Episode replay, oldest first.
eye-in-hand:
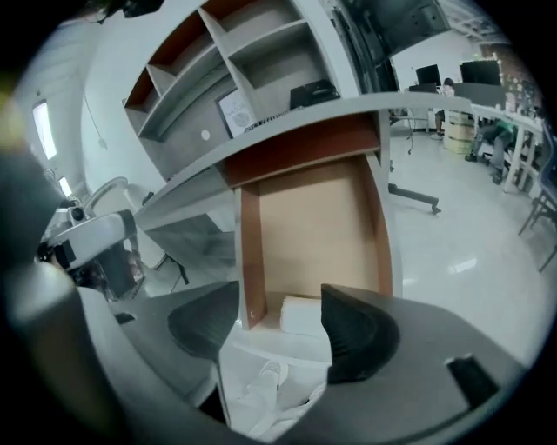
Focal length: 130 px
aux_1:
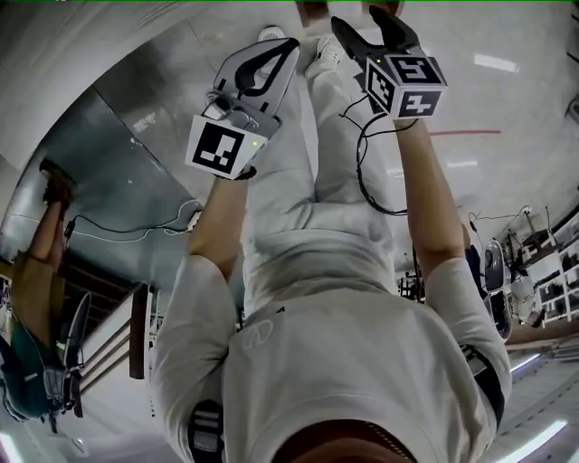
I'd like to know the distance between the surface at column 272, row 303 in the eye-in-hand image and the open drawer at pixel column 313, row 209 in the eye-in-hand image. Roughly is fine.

6in

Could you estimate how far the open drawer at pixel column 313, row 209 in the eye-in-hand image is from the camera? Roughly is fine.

7in

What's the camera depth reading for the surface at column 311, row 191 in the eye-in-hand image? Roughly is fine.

8in

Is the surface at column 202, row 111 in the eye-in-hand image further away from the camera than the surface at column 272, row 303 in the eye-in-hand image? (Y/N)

Y

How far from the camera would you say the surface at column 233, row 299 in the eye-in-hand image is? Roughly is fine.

3in

